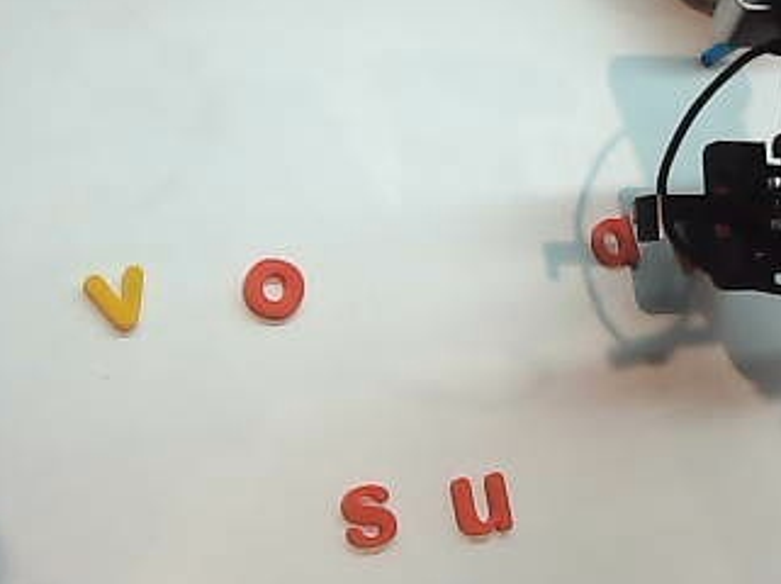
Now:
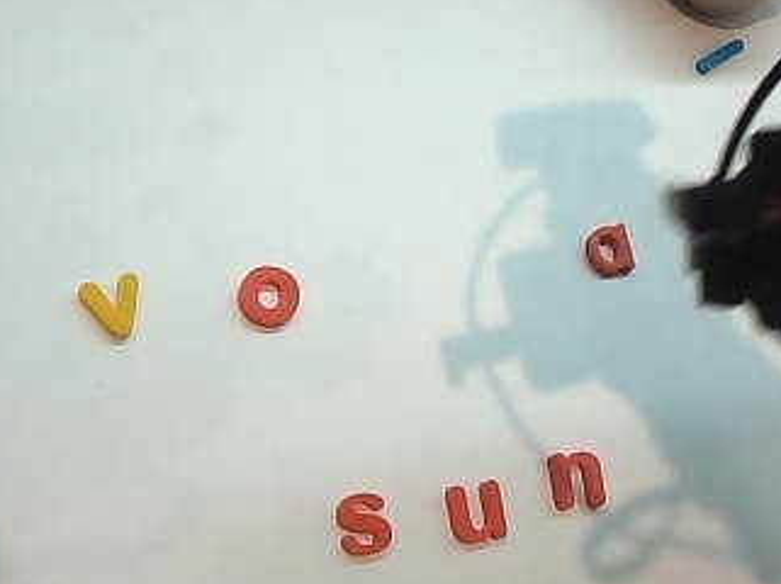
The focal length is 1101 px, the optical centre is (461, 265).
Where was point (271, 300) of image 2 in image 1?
[275, 293]
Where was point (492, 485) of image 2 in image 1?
[497, 477]
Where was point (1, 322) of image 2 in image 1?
[4, 316]
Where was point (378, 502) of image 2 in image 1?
[383, 494]
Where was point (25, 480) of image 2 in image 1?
[29, 474]
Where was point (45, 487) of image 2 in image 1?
[48, 481]
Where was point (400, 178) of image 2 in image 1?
[404, 171]
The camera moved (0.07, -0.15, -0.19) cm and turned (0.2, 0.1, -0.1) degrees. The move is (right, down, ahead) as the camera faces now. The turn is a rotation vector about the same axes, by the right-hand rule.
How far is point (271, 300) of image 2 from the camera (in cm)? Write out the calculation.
Same point in image 1: (275, 293)
Lens distortion: small
With the camera's turn undone = (275, 293) rotated by (-0.2, -0.1, 0.1) degrees = (273, 297)
Disparity in y = 297 - 300 = -3 px, too small to triangulate
Depth by eye ≈ 44.7 cm
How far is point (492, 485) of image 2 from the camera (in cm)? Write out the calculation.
Same point in image 1: (497, 477)
Lens distortion: small
With the camera's turn undone = (497, 477) rotated by (-0.2, -0.1, 0.1) degrees = (495, 481)
Disparity in y = 481 - 485 = -4 px, too small to triangulate
Depth by eye ≈ 45.1 cm
